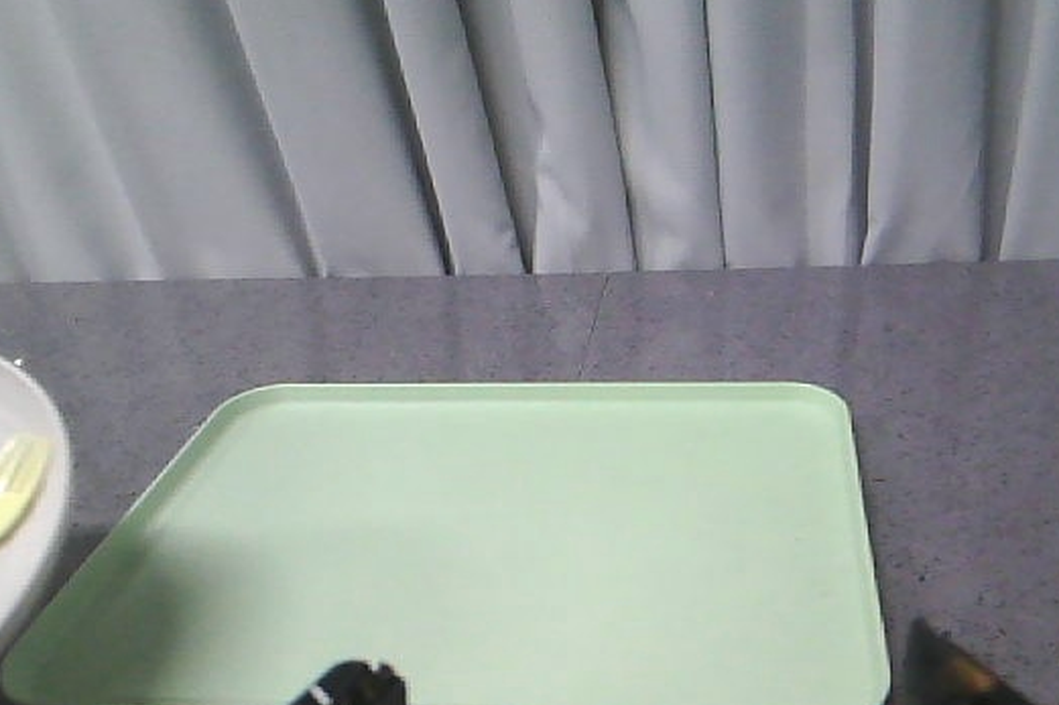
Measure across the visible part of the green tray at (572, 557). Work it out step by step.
Physical size ≈ 37.8 cm
Edges: (105, 540), (870, 567)
Apparent size = √((870 - 105)² + (567 - 540)²) = 765 px
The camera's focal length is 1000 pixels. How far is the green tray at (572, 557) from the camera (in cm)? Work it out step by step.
Distance from the camera = focal length × physical size / apparent size = 1000 × 37.8 / 765 = 49.4 cm
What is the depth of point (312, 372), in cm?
67.3
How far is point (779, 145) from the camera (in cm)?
73.0
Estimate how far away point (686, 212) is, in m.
0.759
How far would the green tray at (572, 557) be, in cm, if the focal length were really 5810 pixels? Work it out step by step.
Distance from the camera = focal length × physical size / apparent size = 5810 × 37.8 / 765 = 287.1 cm
